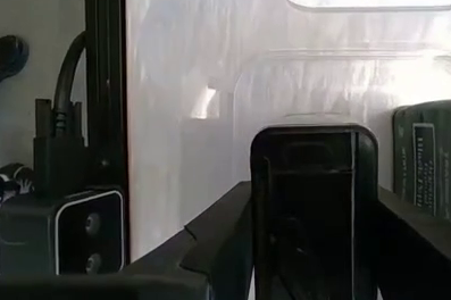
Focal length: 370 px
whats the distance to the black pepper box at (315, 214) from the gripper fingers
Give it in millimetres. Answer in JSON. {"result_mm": 21}
